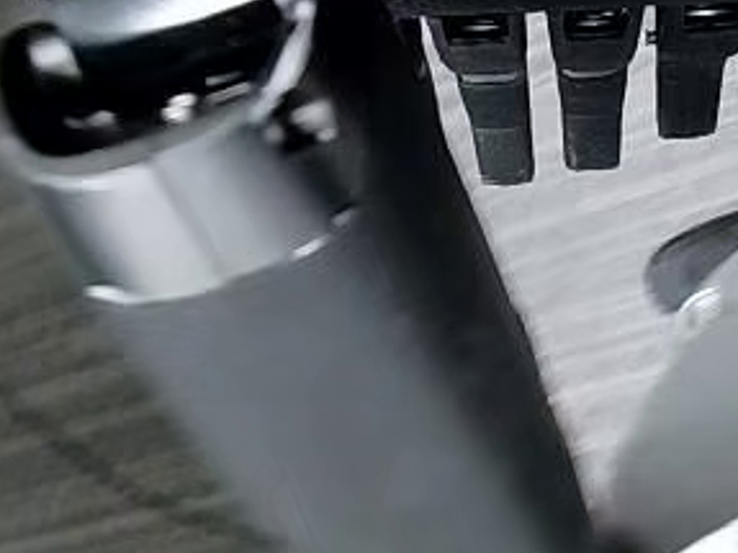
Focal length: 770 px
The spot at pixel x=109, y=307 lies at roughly 0.068m from the camera.
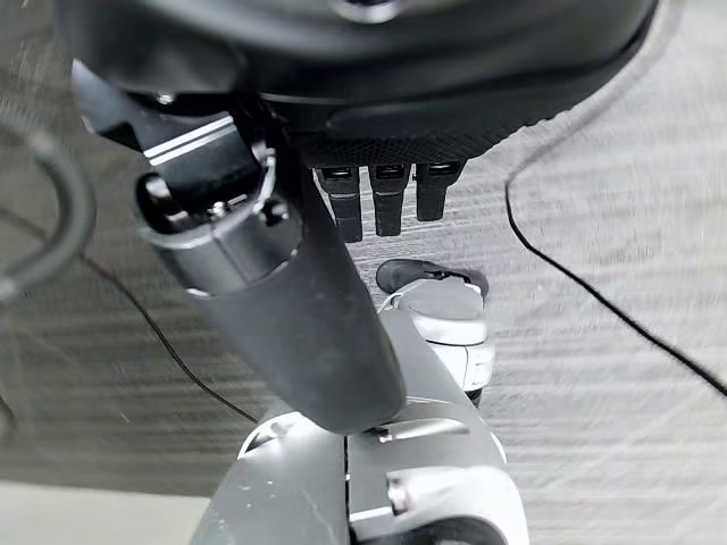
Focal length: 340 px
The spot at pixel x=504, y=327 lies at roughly 0.623m from the camera.
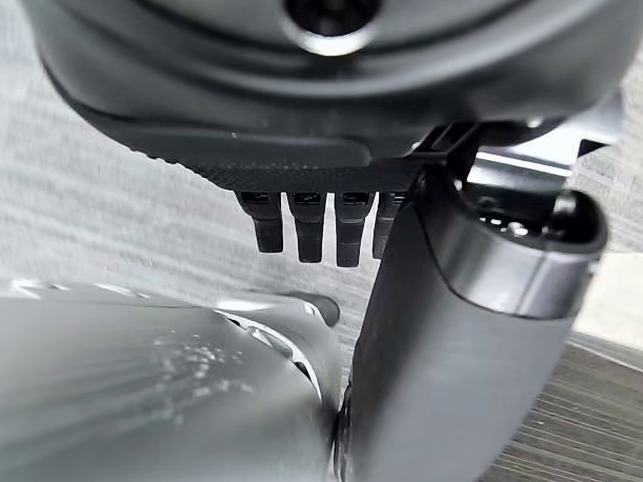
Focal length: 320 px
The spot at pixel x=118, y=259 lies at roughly 0.617m from the camera.
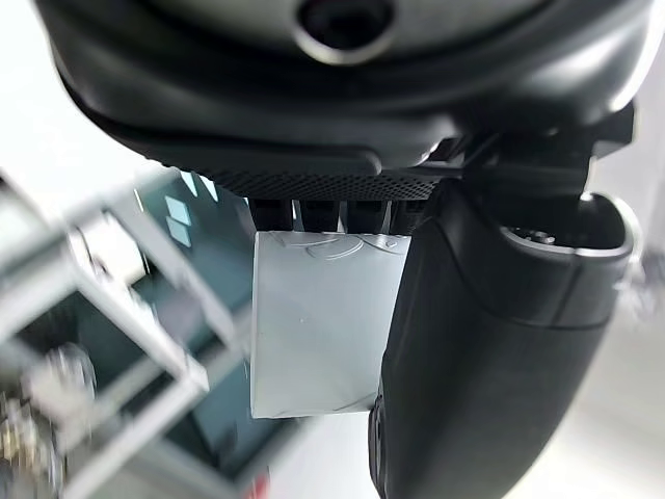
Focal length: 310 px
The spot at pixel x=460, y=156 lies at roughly 0.062m from the camera.
